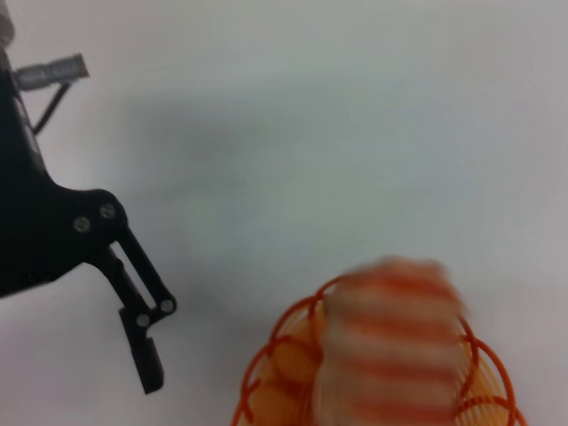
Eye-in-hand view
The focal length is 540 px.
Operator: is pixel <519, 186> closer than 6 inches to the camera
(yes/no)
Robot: no
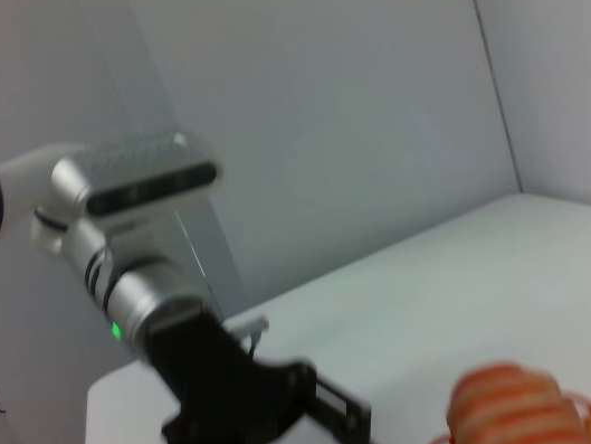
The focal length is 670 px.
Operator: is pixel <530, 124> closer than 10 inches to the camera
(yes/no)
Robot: no
